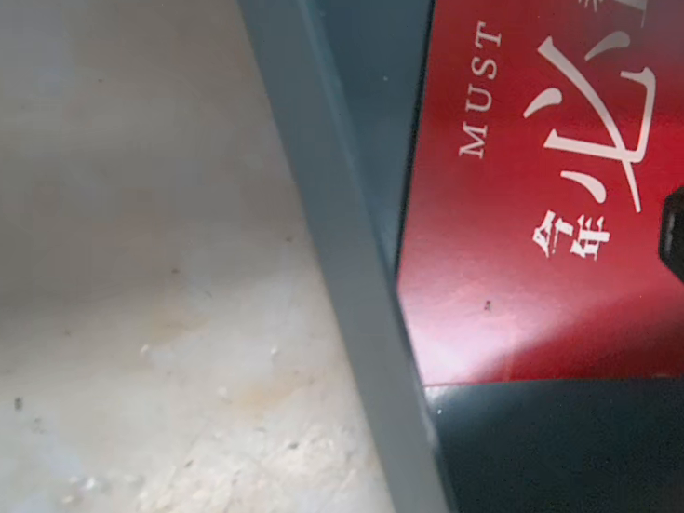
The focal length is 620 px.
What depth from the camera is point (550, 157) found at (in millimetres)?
153

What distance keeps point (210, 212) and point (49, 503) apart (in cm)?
6.1

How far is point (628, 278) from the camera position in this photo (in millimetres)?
168

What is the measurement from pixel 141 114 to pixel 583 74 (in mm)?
101

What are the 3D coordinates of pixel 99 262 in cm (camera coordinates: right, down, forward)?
(-4.4, 0.0, 14.0)

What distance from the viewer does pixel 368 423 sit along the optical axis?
6.41 inches

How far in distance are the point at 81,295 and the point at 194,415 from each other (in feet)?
0.11

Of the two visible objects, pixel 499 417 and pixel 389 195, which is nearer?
pixel 389 195

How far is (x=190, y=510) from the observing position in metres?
0.16

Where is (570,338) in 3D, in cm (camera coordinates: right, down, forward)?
(6.4, 2.2, 16.7)

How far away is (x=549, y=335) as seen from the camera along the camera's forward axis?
16.5 cm

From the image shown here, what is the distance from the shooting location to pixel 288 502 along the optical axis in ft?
0.53

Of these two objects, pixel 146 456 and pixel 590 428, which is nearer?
pixel 146 456

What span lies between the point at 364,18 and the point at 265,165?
0.119 ft

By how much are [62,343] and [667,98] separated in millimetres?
154

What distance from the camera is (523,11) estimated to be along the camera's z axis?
14.3 cm

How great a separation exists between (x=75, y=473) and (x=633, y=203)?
143mm

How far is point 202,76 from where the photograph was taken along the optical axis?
13.5 cm

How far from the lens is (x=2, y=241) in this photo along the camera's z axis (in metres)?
0.14

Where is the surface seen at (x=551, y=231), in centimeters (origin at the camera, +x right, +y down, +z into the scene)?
(5.5, -0.6, 15.8)
